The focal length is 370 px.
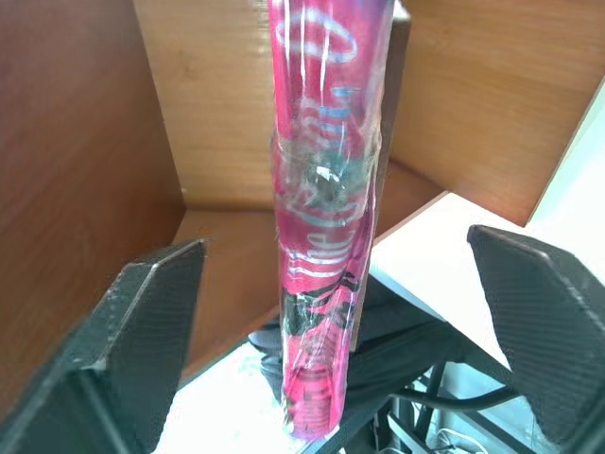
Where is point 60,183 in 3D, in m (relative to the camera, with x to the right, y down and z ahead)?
(-0.130, -0.023, 0.197)

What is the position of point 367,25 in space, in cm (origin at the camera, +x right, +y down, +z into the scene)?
(1.3, -4.1, 7.4)

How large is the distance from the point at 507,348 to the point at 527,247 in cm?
2.4

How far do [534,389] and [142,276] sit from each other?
0.082 meters

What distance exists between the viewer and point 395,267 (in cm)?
35.7

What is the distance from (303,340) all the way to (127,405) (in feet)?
0.229

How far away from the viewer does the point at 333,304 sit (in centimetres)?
11.8

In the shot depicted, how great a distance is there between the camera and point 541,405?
0.240ft

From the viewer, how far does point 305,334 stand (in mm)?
124

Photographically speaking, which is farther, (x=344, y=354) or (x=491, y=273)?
(x=344, y=354)

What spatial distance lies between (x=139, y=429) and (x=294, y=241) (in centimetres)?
5.7

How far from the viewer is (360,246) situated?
0.108m

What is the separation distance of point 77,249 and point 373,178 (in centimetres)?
18.9

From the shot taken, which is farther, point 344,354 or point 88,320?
point 344,354

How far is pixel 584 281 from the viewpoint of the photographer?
0.068 m

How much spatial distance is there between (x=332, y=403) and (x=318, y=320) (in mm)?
52

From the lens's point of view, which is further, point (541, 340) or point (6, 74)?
point (6, 74)

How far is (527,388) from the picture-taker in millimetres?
78

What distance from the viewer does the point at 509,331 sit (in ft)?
0.278

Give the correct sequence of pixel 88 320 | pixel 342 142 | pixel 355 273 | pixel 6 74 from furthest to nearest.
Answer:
1. pixel 6 74
2. pixel 355 273
3. pixel 342 142
4. pixel 88 320

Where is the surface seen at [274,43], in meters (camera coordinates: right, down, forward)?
(-0.006, -0.040, 0.081)

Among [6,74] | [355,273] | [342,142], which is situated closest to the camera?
[342,142]

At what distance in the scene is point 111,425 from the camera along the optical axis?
2.41 inches
